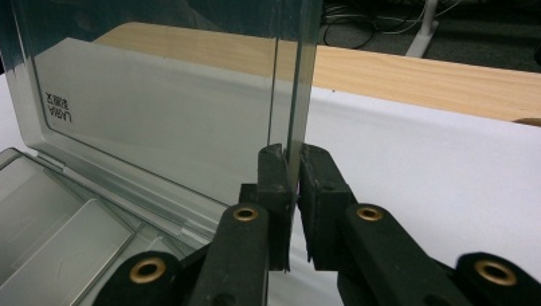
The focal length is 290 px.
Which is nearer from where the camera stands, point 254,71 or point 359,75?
point 254,71

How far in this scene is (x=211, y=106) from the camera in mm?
105

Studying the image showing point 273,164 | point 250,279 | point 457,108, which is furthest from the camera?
point 457,108

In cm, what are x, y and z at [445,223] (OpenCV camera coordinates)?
(9.2, 3.7, 15.4)

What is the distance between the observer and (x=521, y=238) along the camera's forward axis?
0.471ft

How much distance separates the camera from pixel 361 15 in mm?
1593

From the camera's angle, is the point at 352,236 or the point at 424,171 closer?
the point at 352,236

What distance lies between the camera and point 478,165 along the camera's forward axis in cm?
17.3

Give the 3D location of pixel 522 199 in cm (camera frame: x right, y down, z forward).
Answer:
(13.4, 2.5, 15.6)

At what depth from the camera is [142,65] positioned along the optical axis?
11.9 centimetres

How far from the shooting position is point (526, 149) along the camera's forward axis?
175 millimetres

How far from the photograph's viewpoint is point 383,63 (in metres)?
0.289

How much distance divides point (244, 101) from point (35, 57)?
0.144 meters

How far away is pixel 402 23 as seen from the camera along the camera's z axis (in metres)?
1.478

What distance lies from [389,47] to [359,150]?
53.78 inches

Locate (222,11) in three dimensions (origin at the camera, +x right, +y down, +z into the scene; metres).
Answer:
(-0.015, -0.045, 0.092)

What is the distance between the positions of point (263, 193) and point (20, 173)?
19.8 centimetres

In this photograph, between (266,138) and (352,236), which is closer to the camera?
(352,236)

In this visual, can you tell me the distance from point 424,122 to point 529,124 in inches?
3.31

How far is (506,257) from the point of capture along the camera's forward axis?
139 mm

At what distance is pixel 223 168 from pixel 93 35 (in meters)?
0.088

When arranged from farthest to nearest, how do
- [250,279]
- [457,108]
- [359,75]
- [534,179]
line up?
[359,75], [457,108], [534,179], [250,279]

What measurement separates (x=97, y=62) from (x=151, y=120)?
0.041 metres
